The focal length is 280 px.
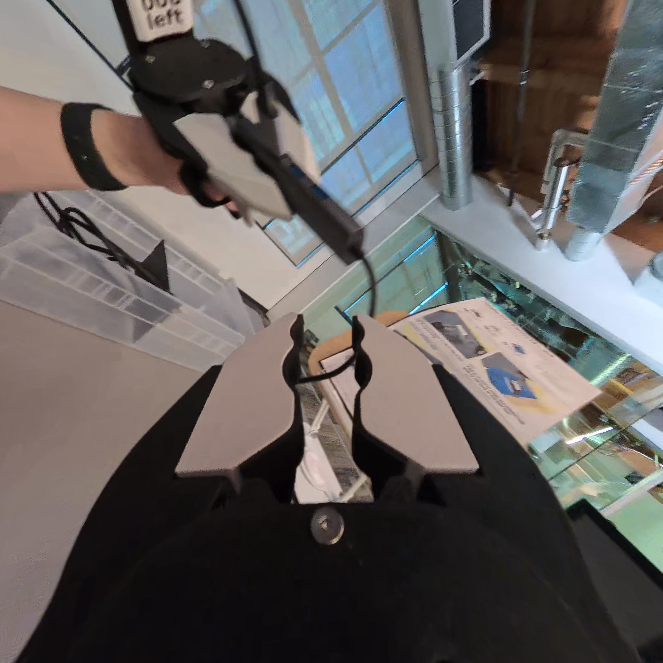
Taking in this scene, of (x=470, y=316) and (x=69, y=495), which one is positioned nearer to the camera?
(x=69, y=495)

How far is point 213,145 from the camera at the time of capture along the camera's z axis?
0.553 ft

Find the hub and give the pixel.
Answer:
(309, 194)

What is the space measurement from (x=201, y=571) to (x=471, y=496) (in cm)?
5.2

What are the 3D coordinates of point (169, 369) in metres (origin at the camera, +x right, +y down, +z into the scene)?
(-0.237, 0.055, 0.406)

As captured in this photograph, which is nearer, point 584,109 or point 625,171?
point 625,171

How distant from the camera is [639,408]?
232.8 cm

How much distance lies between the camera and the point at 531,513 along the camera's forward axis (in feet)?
0.182

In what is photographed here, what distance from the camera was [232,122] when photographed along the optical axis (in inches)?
7.87

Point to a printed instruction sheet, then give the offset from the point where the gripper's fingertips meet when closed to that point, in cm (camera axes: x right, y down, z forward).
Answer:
(484, 358), offset (27.8, 5.6, 35.8)

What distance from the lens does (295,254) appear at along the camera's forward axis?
11.771 feet

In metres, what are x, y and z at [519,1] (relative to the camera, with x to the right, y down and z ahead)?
(1.406, -2.462, 2.076)

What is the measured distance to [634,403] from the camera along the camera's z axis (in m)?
2.652

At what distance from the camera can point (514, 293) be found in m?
3.513

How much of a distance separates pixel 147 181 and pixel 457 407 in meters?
0.312

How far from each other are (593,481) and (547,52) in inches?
201.12

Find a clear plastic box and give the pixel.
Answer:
(107,287)

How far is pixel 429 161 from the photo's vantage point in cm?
350.9

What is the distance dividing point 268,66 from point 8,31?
156.8cm

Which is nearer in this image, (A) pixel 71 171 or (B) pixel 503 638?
(B) pixel 503 638
